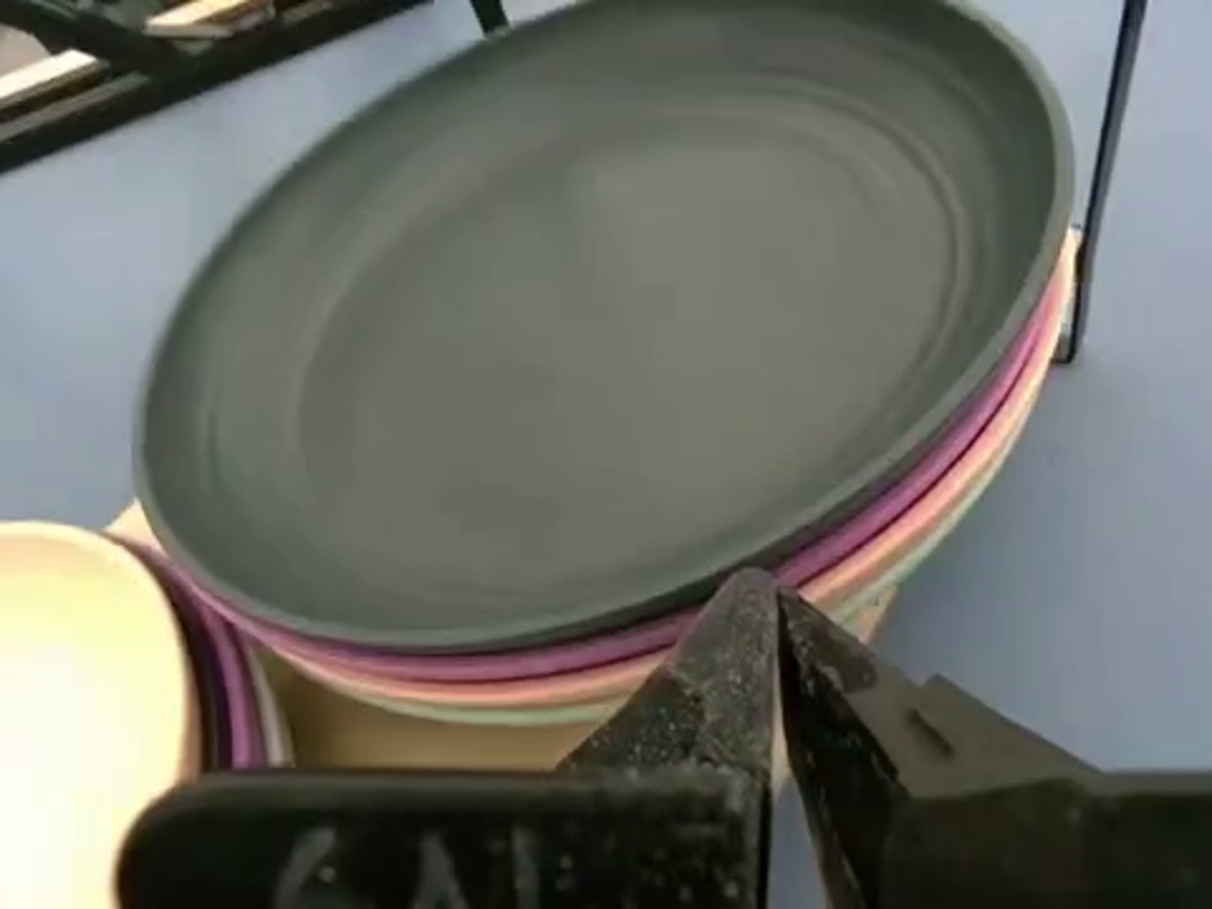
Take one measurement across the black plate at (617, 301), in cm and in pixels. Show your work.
Physical size ≈ 18.6 cm
Edge pixels: (167, 546), (1046, 81)
Apparent size = √((1046 - 167)² + (546 - 81)²) = 994 px
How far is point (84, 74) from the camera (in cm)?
53.5
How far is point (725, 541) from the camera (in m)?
0.146
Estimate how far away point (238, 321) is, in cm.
20.0
